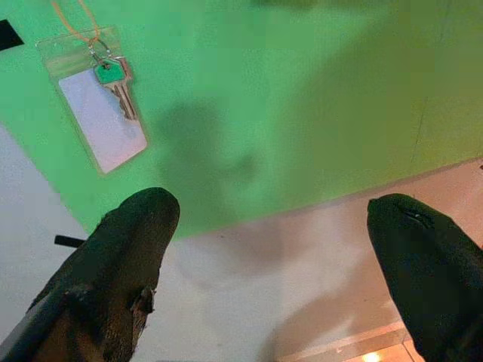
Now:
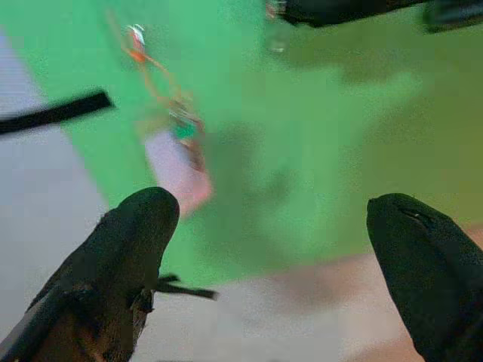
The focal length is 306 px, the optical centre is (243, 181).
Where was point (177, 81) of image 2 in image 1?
[93, 14]
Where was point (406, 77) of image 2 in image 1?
[342, 19]
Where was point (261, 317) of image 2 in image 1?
[210, 275]
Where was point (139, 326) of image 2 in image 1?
on the gripper
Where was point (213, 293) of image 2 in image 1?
hidden
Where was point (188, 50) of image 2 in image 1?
out of view
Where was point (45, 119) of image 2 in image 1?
out of view
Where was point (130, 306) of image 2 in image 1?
on the gripper
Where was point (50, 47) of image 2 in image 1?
out of view
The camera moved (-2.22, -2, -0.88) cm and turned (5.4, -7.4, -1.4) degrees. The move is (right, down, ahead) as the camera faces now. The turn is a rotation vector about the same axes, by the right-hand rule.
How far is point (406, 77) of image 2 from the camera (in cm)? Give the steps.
In image 1: (342, 19)
Lens distortion: small
Without the rotation = (342, 19) rotated by (-5.4, 7.4, 1.4) degrees = (386, 50)
Shift in y = 50 - 77 = -27 px
Pixels from centre = 50 - 181 = -131 px
Depth = (focal length * move down - pixels from centre * move ahead) / shift = (306 * (-2) - (-131) * (-0.88)) / (-27) = (-612 - 115.28) / (-27) = -727.28 / (-27) = 26.9 cm
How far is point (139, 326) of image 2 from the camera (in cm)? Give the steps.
In image 1: it moves with the camera, so can't triangulate
Depth by eye ~ 7.3 cm
